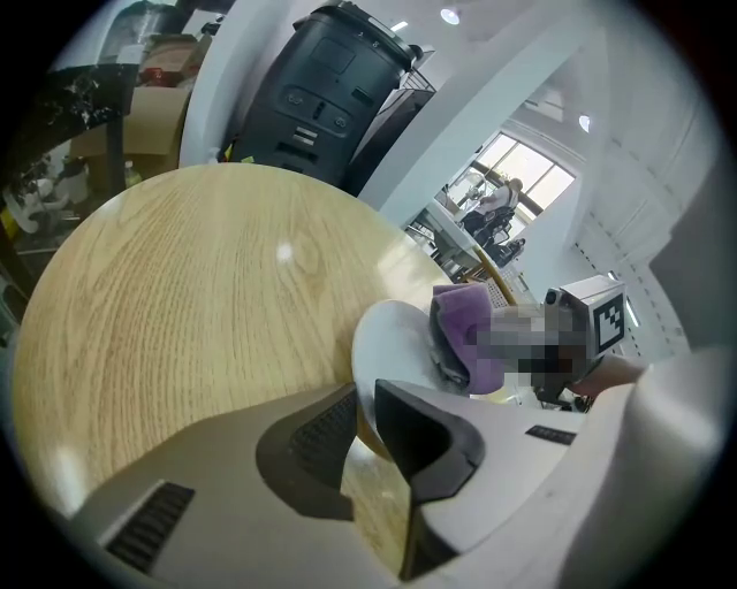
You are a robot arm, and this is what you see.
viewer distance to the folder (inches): Folder not found
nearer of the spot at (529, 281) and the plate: plate
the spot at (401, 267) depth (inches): 10.7
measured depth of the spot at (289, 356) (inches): 3.9
